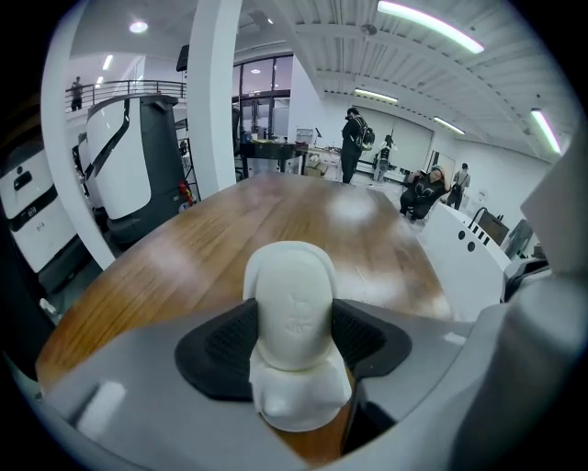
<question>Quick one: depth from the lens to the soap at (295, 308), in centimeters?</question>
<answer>8.8 centimeters.</answer>
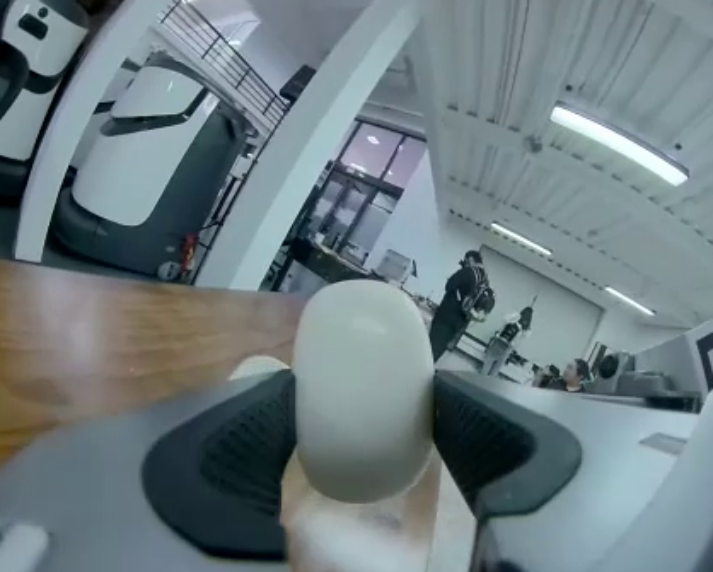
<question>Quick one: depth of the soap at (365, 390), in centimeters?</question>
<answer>9.0 centimeters.</answer>
